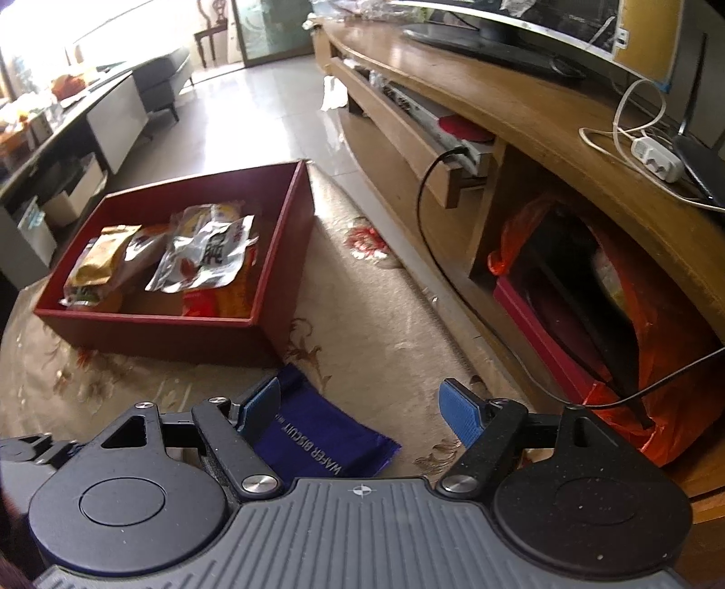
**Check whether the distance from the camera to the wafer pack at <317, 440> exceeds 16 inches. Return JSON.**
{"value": false}

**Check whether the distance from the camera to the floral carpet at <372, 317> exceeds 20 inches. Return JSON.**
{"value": false}

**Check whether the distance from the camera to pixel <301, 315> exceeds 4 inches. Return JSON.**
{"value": true}

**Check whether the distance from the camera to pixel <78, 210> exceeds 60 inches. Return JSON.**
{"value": false}

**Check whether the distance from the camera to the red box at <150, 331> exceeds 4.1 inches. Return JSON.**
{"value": true}

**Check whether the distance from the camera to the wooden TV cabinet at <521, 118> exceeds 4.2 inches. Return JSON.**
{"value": true}

